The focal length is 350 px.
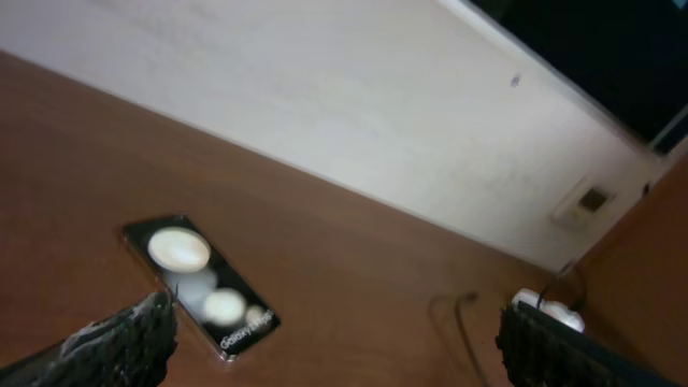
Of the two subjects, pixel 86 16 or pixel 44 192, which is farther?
pixel 86 16

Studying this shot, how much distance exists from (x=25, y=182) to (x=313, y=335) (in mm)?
302

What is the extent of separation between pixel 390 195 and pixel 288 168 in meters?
0.22

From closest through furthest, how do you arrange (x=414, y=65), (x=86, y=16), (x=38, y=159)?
(x=38, y=159) → (x=86, y=16) → (x=414, y=65)

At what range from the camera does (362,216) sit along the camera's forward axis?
2.074ft

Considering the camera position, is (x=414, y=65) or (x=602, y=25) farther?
(x=602, y=25)

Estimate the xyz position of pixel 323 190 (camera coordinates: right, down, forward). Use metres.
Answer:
(-0.039, -0.006, 0.631)

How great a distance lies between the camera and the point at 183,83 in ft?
1.75

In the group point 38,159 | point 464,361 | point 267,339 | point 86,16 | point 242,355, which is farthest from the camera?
point 86,16

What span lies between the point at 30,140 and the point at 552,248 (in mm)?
1074

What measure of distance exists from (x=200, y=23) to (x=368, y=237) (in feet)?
1.34

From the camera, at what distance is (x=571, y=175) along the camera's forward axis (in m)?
0.81

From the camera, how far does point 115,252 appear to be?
30.5cm

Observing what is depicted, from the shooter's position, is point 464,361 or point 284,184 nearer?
point 464,361

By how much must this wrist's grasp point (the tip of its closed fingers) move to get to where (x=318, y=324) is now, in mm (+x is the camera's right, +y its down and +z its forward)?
(-26, 101, 266)

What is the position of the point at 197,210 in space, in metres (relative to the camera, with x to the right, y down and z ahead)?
(-0.173, 0.019, 0.409)

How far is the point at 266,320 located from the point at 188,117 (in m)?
0.39

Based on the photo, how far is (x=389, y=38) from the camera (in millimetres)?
564

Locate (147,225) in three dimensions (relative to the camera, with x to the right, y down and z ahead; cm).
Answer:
(-19.2, 3.0, 33.8)

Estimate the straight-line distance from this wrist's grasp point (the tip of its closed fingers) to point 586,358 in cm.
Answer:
5.6

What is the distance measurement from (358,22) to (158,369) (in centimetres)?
55.6

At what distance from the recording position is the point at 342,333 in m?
0.37

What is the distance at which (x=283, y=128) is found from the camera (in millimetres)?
606

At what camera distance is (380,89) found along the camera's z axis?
606 millimetres

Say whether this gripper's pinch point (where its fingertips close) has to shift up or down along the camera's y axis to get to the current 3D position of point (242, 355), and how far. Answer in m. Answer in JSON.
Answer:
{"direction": "down", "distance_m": 0.100}

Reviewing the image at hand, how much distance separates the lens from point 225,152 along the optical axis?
0.56 meters

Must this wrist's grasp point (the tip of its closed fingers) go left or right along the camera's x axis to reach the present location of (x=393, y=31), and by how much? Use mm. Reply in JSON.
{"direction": "right", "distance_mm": 80}
